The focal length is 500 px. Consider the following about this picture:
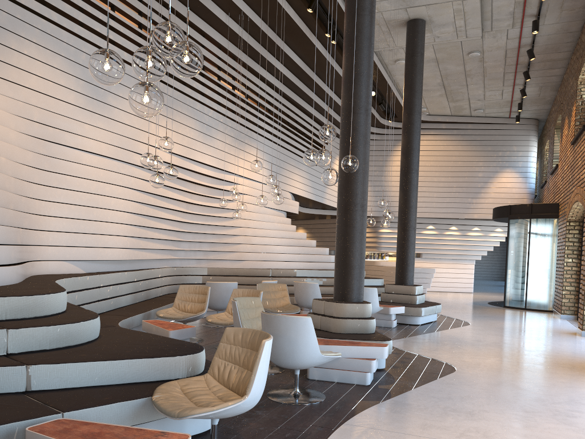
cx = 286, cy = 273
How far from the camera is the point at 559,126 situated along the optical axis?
14.5 metres

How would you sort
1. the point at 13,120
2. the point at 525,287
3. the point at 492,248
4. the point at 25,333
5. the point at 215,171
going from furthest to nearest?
the point at 492,248, the point at 525,287, the point at 215,171, the point at 13,120, the point at 25,333

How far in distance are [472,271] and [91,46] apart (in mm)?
16153

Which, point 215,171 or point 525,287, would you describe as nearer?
point 215,171

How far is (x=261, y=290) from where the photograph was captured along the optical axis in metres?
8.31

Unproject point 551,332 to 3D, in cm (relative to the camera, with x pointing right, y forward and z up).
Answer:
(479, 911, -107)

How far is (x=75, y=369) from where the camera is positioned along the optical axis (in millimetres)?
3156

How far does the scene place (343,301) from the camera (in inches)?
242

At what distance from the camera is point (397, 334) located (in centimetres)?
831

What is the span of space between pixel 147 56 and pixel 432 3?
8721 mm

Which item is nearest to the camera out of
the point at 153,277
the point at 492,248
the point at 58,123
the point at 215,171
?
the point at 58,123

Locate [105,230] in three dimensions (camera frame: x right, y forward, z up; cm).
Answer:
(-253, 705, 62)

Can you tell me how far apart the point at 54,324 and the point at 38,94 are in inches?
146

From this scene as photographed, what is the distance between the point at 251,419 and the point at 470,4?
902 cm

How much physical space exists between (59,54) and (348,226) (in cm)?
411

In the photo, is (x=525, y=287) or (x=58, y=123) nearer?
(x=58, y=123)

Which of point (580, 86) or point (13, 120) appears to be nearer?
point (13, 120)

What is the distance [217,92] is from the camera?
9739 mm

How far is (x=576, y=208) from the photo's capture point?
35.4 feet

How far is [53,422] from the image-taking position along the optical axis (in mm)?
2596

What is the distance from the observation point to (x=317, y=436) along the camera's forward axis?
11.6 ft

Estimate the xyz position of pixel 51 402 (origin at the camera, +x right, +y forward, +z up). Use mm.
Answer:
(-1359, 2907, -739)

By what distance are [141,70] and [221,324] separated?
4.25 meters
